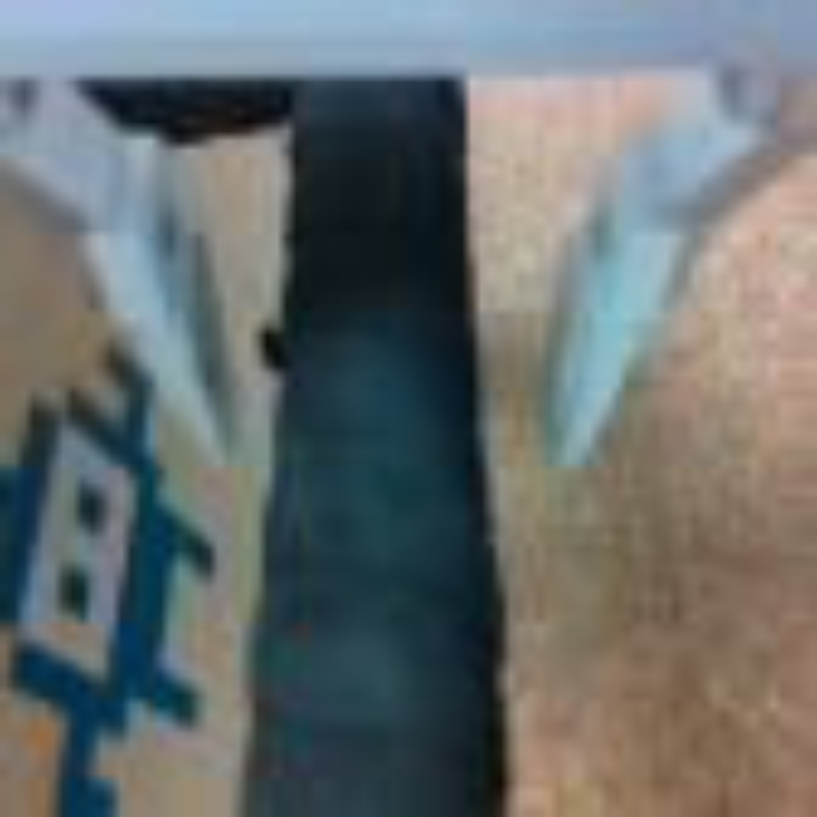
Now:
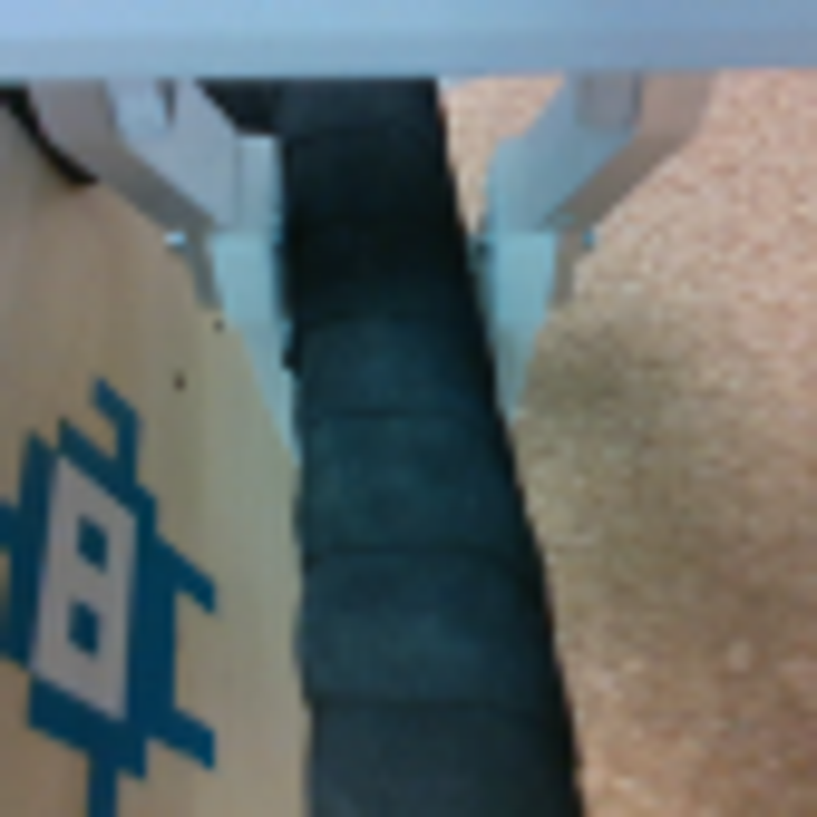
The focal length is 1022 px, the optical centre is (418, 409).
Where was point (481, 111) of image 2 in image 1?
out of view
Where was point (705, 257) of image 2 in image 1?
out of view
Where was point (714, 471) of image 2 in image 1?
out of view
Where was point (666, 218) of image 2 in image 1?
out of view
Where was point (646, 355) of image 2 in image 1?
out of view
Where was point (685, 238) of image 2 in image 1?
out of view
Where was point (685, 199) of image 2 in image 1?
out of view
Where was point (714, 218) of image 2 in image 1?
out of view
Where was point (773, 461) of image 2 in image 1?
out of view
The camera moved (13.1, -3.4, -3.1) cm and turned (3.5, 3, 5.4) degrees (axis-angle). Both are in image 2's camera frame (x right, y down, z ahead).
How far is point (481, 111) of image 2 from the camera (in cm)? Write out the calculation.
Same point in image 1: out of view, so can't triangulate
Depth: about 37.5 cm
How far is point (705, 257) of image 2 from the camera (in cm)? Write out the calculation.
Same point in image 1: out of view, so can't triangulate
Depth: about 31.7 cm
